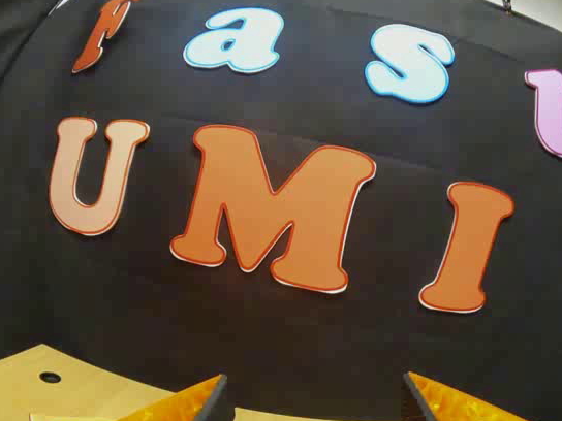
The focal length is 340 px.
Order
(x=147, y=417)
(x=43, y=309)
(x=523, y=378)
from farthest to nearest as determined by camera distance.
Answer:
(x=43, y=309) → (x=523, y=378) → (x=147, y=417)

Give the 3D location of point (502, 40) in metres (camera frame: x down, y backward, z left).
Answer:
(-0.550, -0.645, -0.583)

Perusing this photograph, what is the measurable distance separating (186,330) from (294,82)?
638 millimetres

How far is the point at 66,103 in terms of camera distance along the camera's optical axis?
2.295ft

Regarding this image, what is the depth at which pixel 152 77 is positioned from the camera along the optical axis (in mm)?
699

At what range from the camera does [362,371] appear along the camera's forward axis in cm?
60.4

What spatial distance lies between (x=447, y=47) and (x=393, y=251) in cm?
58.5

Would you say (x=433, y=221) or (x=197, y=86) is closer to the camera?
(x=433, y=221)

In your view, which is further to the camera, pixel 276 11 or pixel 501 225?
pixel 276 11

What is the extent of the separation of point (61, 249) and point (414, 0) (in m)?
1.149

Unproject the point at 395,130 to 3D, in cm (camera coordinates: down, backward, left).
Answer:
(-18.9, -63.2, -22.8)

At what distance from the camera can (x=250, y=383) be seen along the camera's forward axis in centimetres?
62.6

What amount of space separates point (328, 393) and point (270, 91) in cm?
74.7

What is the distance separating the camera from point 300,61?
2.202 feet

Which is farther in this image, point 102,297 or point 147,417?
point 102,297

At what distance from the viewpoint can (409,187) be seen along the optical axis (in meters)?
0.613

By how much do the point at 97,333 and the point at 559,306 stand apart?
1109 mm

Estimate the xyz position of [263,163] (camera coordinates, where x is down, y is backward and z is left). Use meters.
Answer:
(-0.103, -0.637, 0.034)

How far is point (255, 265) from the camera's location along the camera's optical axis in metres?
0.621

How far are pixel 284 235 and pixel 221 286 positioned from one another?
16.9 centimetres

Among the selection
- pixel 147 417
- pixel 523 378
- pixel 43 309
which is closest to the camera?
pixel 147 417

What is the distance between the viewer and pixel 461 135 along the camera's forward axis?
24.38 inches

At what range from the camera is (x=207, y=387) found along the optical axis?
11.7 centimetres
